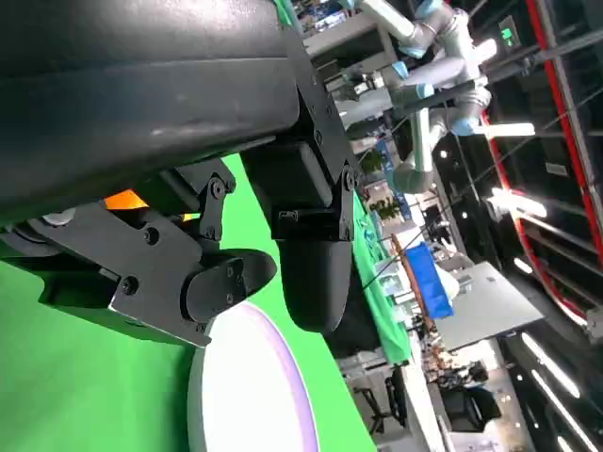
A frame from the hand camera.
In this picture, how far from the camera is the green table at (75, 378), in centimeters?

around 18.0 cm

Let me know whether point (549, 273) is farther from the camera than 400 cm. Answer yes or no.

yes

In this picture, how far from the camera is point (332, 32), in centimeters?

around 609.9 cm

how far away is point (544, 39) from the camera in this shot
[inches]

around 145.9 in

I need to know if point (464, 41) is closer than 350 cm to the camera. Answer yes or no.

yes

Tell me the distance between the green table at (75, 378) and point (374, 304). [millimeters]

around 937 mm

